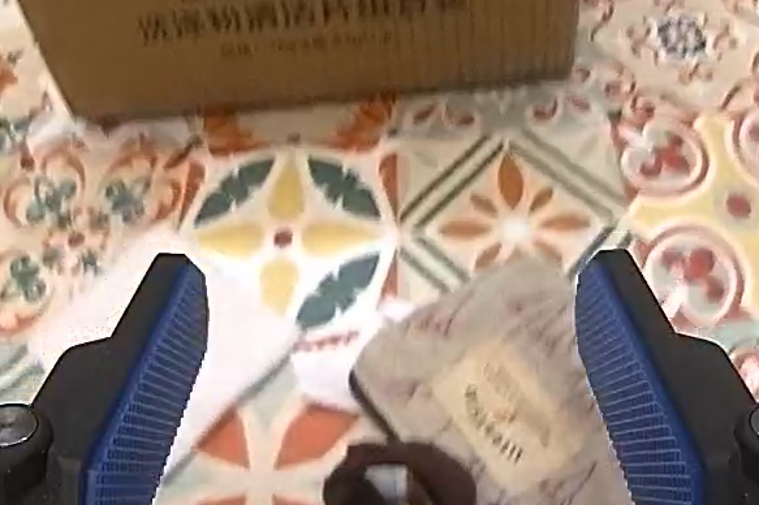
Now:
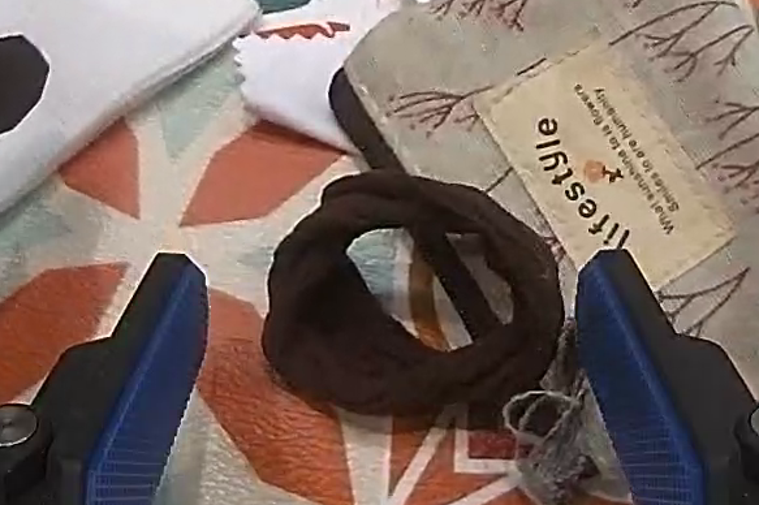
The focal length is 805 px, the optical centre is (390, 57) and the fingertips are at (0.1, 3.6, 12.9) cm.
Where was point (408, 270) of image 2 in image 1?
[405, 479]
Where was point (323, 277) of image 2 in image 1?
[354, 489]
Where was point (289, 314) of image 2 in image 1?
out of view
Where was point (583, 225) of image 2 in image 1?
[495, 449]
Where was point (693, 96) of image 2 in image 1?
[556, 364]
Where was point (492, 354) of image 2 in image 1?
out of view
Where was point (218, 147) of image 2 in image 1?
[289, 421]
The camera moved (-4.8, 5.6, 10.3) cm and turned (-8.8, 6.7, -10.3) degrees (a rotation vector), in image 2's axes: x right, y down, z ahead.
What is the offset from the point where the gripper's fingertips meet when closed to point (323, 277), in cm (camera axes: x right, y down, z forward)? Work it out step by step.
In image 1: (354, 489)
Lens distortion: too large to triangulate
Depth ≈ 13.0 cm
Right of the camera = (x - centre x) × depth / focal length = (323 - 390) × 13.0 / 805 = -1.1 cm
Down from the camera = (y - centre y) × depth / focal length = (277 - 57) × 13.0 / 805 = 3.6 cm
From the fingertips = (right, down, depth) - fingertips = (-1.1, 3.6, 13.0) - (0.1, 3.6, 12.9) = (-1.2, 0.0, 0.1) cm
Between the fingers? yes
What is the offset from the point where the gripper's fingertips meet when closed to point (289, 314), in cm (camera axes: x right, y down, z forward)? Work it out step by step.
In image 1: out of view, so can't triangulate
Depth ≈ 12.7 cm
Right of the camera ≈ -1.7 cm
Down from the camera ≈ 4.2 cm
From the fingertips = (right, down, depth) - fingertips = (-1.7, 4.2, 12.7) - (0.1, 3.6, 12.9) = (-1.8, 0.6, -0.2) cm
Between the fingers? yes
